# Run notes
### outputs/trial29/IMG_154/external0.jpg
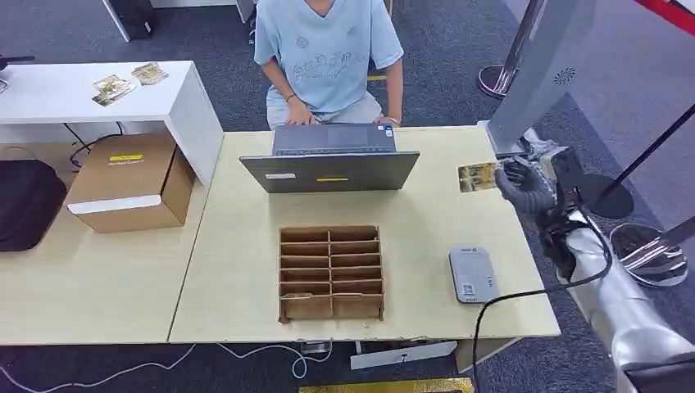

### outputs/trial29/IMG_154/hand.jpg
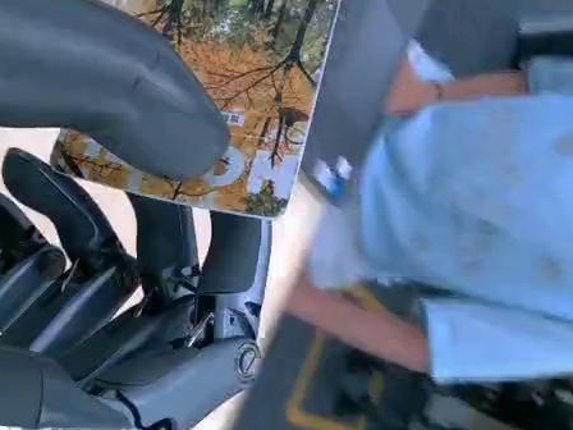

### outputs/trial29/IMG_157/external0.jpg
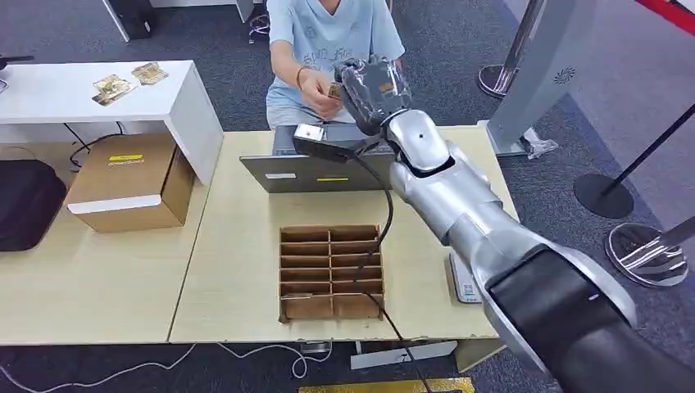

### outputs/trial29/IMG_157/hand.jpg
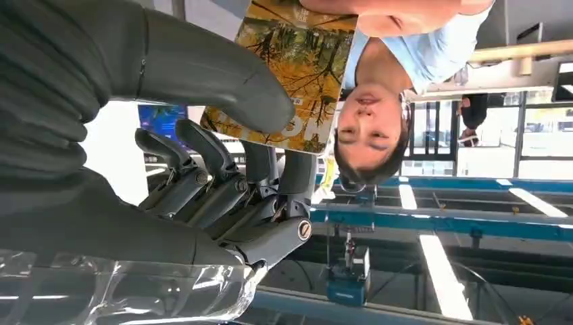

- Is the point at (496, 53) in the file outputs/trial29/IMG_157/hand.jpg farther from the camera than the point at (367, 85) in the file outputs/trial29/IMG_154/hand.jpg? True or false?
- true
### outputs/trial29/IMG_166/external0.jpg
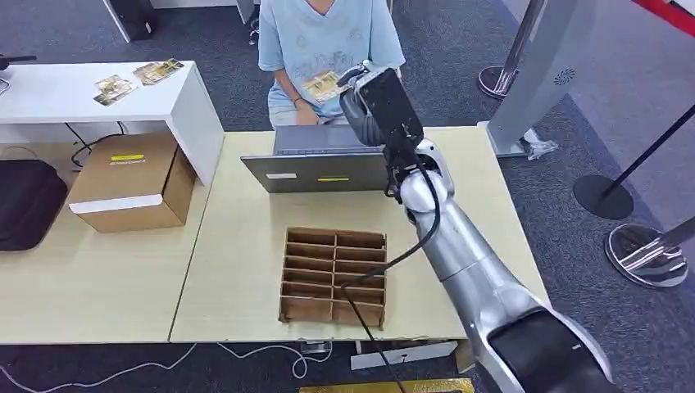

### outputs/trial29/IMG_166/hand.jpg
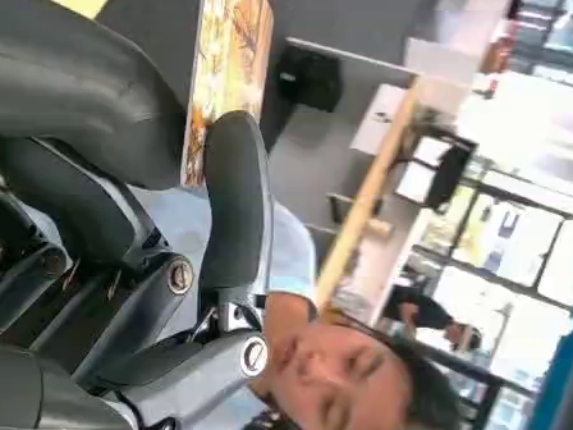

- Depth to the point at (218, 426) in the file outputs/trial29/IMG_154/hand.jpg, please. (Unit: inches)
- approx. 17.8 inches
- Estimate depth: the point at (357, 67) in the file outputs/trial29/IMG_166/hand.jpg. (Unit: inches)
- approx. 112.4 inches
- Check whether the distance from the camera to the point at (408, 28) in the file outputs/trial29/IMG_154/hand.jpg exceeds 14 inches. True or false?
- true
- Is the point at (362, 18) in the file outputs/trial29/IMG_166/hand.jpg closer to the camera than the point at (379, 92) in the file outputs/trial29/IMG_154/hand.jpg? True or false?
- false
